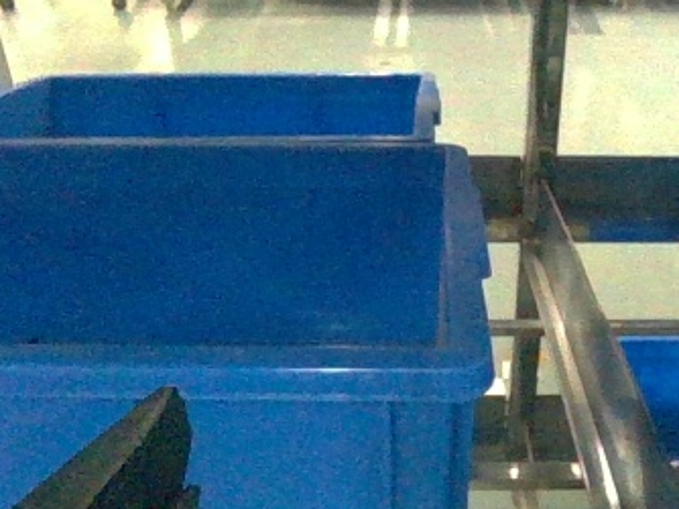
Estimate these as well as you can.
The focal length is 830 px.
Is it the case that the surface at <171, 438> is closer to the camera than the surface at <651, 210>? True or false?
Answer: true
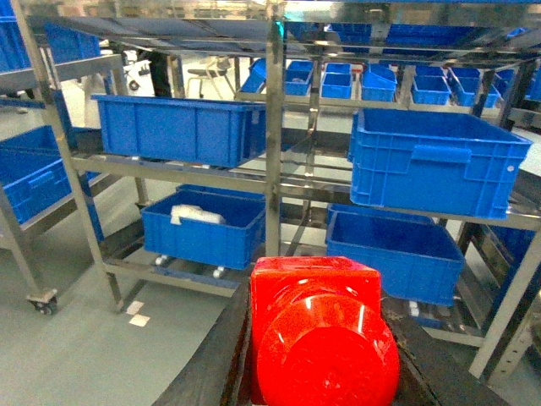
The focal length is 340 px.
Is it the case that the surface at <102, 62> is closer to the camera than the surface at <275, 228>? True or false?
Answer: false
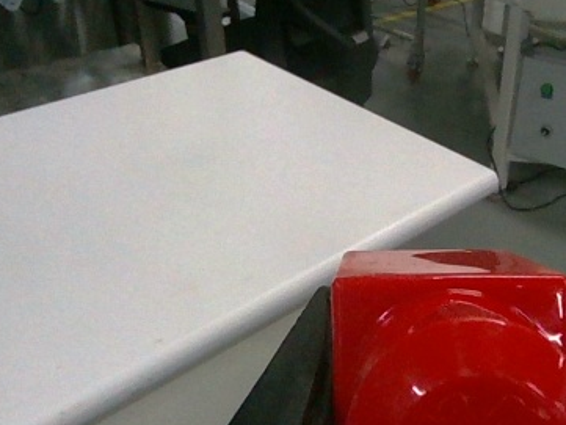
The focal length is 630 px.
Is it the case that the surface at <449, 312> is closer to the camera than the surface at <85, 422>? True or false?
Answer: true
